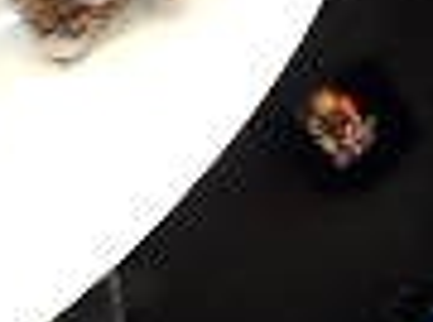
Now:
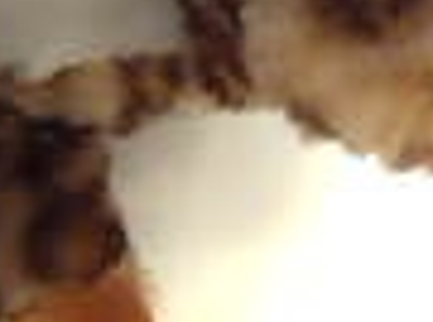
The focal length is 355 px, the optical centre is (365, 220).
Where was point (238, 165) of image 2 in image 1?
out of view
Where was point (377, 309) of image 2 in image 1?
out of view
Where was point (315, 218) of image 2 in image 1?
out of view
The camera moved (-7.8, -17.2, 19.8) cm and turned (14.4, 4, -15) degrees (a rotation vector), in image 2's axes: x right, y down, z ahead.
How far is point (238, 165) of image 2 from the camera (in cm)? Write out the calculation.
Match in image 1: out of view, so can't triangulate
Depth by eye ≈ 8.2 cm
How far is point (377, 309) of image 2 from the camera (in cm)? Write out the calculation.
Match in image 1: out of view, so can't triangulate
Depth by eye ≈ 10.7 cm
